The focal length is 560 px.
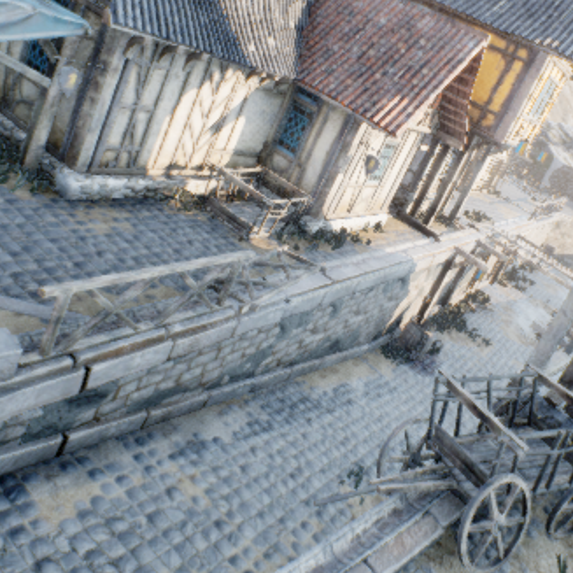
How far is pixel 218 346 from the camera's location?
9972mm

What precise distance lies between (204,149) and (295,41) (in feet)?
12.1

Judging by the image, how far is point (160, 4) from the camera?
9949 mm

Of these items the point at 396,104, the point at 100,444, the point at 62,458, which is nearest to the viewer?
the point at 62,458

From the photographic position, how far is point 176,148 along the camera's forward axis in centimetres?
1263

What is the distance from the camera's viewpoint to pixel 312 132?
45.5 ft

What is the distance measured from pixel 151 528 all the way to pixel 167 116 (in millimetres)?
7696

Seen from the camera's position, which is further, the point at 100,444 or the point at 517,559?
the point at 100,444

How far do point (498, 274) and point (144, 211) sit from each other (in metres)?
20.9

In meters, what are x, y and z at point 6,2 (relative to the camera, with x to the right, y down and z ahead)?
(-4.28, -4.43, 8.84)

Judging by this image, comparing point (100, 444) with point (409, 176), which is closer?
point (100, 444)

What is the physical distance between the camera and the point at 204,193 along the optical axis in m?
13.8

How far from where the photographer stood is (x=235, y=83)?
41.4 ft

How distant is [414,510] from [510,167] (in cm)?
4509

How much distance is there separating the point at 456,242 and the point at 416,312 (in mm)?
2842

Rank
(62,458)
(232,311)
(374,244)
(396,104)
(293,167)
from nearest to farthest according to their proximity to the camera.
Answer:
1. (62,458)
2. (232,311)
3. (396,104)
4. (293,167)
5. (374,244)

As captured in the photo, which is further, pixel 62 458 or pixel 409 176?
pixel 409 176

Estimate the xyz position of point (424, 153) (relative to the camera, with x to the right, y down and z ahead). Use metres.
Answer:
(4.74, -4.58, 18.25)

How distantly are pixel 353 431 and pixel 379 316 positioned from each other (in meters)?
4.57

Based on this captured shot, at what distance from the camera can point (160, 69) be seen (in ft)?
35.9

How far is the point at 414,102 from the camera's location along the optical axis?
12405mm

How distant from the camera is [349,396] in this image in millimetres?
13984

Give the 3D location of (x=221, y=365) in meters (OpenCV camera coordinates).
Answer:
(-1.06, 1.29, 10.50)
